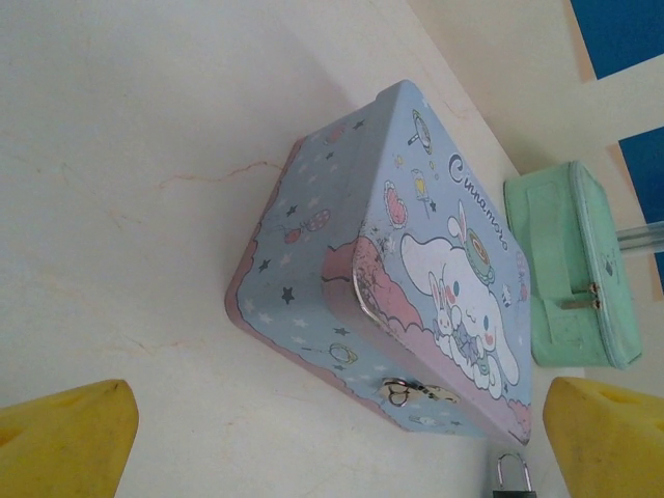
Estimate depth: point x=432, y=451. Roughly is fine. around 11 inches
In this photo, does point x=437, y=134 lie less than 20 inches from the point the shot was taken from? (yes/no) yes
How far is point x=369, y=430 from me, looking through this camera? Roughly is fine. around 9 inches
How far is point x=86, y=228 from where the picture was taken? Roughly is fine. around 6 inches
Could you estimate how far point x=324, y=24 is from the camera? Roughly is fine. around 12 inches
please estimate depth for point x=309, y=158
Roughly is fine. around 8 inches
